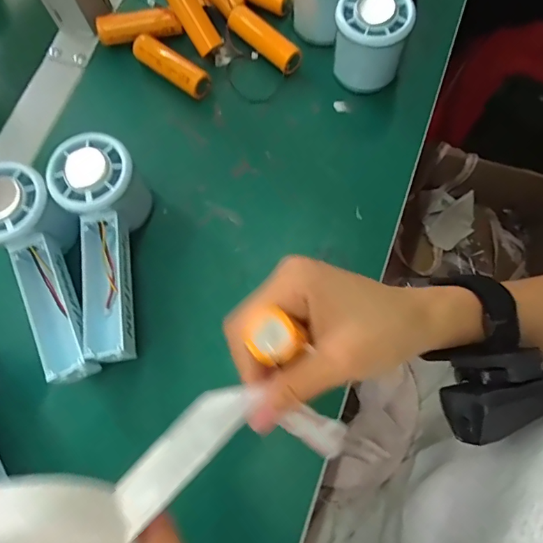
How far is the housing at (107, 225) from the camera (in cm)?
31.4
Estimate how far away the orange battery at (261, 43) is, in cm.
38.7
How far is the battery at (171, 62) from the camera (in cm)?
37.9
